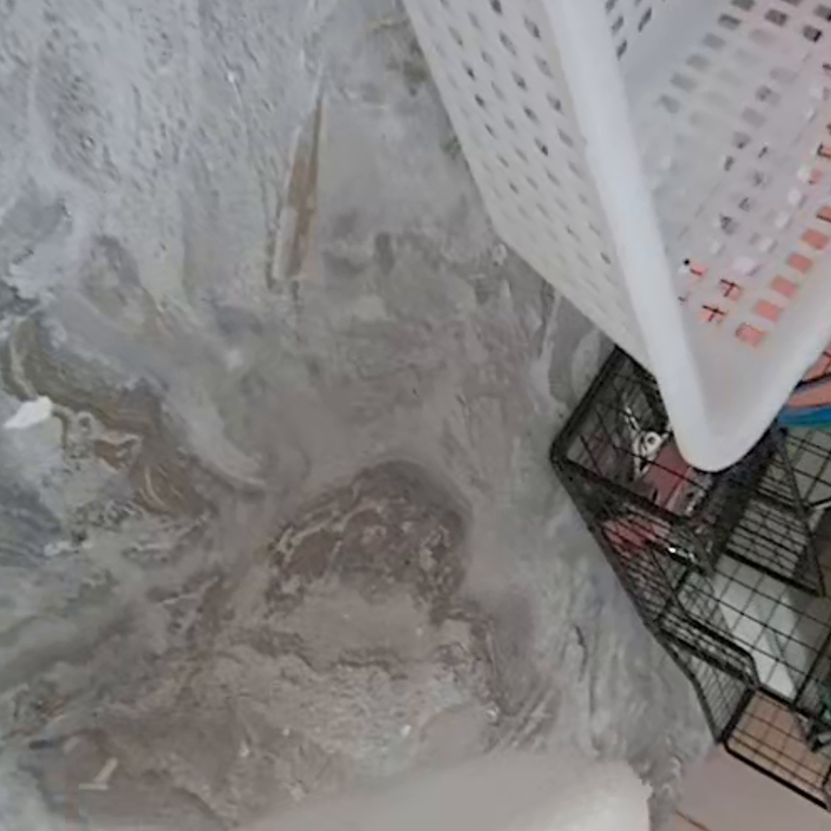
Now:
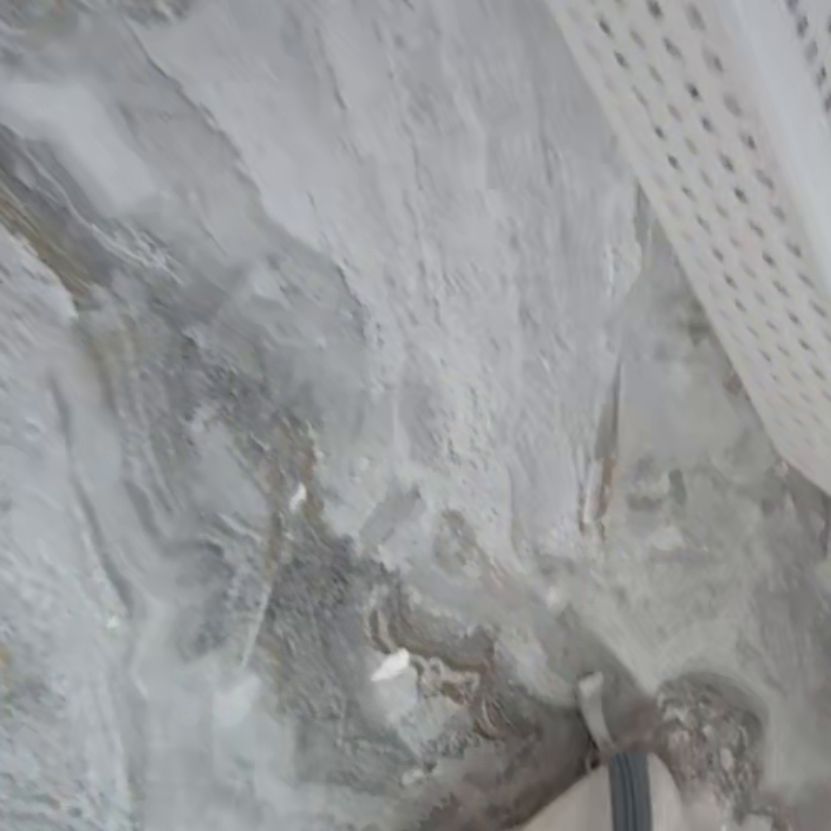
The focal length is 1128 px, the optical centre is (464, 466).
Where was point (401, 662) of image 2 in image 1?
[41, 411]
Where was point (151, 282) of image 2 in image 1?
out of view
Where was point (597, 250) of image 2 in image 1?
out of view
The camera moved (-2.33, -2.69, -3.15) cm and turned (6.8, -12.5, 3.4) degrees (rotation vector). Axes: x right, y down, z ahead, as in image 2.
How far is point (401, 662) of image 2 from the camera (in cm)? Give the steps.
Same point in image 1: (41, 411)
Lens distortion: small, but non-square pixels can throw off triangulation
Depth ≈ 32.3 cm
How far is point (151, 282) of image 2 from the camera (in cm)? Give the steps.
Same point in image 1: out of view, so can't triangulate
Depth ≈ 24.8 cm
